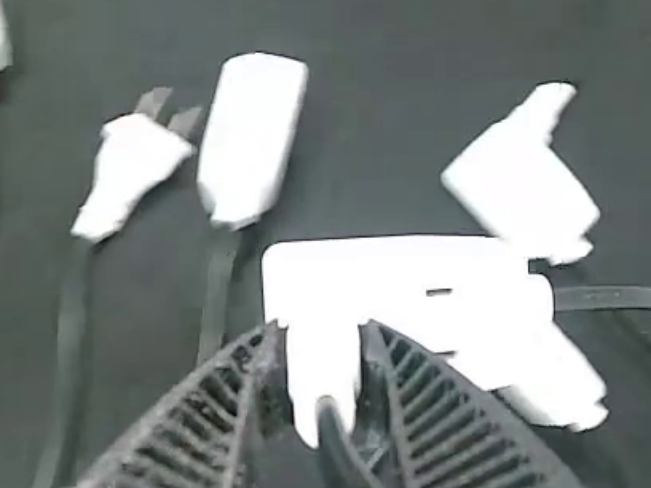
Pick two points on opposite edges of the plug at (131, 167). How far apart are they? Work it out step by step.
Real span ≈ 2.4 cm
Edge pixels: (100, 137), (152, 187)
Apparent span = √((152 - 100)² + (187 - 137)²) = 72 px
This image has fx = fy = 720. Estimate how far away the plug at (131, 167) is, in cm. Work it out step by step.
Distance = focal length × real span / apparent span = 720 × 2.4 / 72 = 24.0 cm
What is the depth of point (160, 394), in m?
0.236
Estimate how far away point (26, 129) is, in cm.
25.5
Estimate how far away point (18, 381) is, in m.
0.227
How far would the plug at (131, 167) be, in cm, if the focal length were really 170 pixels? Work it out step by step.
Distance = focal length × real span / apparent span = 170 × 2.4 / 72 = 5.7 cm
